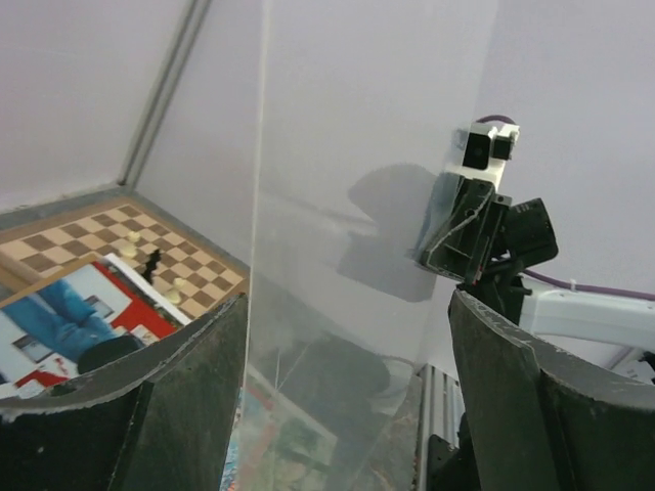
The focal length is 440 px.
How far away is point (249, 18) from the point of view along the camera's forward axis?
31.12 inches

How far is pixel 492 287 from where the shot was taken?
484 mm

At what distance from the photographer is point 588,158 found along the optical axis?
71.9 cm

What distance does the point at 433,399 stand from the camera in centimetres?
81.1

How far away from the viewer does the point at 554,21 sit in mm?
673

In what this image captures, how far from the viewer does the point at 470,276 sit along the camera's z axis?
41.6 cm

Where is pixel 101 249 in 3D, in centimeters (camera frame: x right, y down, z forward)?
(-32.5, 0.5, 66.2)

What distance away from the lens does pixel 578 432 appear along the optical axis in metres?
0.063

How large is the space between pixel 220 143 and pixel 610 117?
2.271ft

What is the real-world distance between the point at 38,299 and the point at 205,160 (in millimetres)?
463

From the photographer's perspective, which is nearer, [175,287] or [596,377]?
[596,377]

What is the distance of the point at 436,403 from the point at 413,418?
0.280 ft

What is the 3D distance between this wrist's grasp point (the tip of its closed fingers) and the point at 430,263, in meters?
0.228

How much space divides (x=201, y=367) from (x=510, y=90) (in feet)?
2.484

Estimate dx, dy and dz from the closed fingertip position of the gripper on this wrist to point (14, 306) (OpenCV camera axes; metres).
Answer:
(-0.326, 0.043, 0.321)

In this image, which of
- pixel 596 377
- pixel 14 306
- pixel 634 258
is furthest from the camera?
pixel 634 258

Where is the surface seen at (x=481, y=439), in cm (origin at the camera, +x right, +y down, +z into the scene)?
(4.0, 5.0, 11.1)

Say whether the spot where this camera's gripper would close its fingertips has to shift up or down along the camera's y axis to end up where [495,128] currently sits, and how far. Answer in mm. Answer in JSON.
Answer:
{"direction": "up", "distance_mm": 136}

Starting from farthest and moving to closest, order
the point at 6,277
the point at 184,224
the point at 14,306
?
the point at 184,224 > the point at 6,277 > the point at 14,306

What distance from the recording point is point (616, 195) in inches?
28.59

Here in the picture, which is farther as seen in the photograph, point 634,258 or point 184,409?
point 634,258

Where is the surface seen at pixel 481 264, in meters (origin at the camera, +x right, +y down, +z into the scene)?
(0.151, 0.019, 0.426)

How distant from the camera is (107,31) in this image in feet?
2.207

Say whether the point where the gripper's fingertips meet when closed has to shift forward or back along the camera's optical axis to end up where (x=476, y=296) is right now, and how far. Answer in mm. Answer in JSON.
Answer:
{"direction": "forward", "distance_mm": 344}

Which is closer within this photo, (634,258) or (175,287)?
(175,287)

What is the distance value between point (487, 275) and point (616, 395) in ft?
1.466

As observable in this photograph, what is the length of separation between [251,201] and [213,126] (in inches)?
6.22
